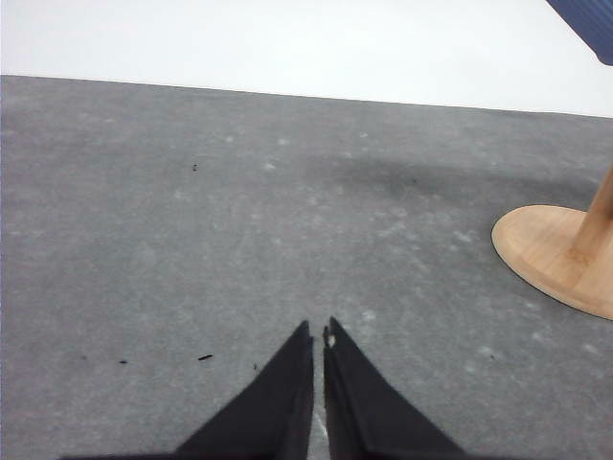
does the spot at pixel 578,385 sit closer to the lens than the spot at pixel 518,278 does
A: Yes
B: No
A
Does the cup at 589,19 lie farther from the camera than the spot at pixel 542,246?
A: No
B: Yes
A
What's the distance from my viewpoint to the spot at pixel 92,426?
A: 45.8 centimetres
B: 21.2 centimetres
B
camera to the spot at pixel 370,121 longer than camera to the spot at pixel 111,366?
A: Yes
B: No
A
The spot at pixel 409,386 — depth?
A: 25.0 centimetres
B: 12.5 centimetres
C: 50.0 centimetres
A
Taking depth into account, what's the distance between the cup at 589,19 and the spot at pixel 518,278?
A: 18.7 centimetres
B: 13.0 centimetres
A
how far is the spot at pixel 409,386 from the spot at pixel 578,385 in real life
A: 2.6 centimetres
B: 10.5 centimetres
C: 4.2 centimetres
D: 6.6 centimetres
B
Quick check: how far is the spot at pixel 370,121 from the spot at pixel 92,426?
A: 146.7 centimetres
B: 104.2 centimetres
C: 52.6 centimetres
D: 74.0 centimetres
C
